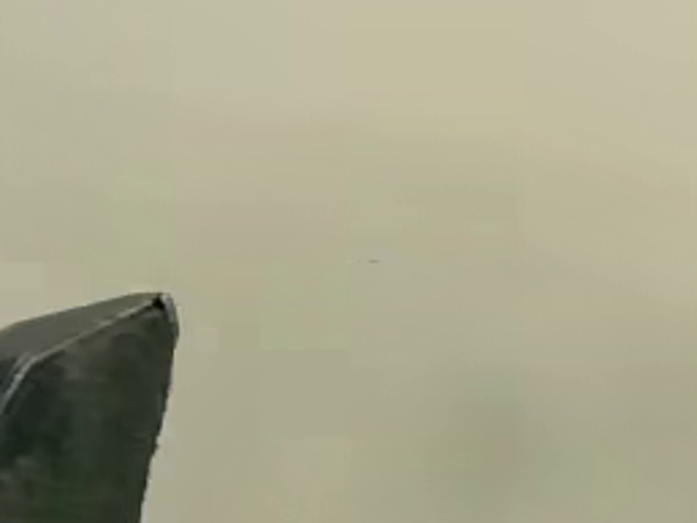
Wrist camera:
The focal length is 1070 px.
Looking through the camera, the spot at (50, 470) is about 7cm away.
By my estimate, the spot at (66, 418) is 8cm from the camera.
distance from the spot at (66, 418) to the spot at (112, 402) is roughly 1cm
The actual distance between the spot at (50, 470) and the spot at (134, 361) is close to 2cm.
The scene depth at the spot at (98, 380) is 8cm.
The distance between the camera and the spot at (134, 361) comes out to 9cm.
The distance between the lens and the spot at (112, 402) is 9cm.
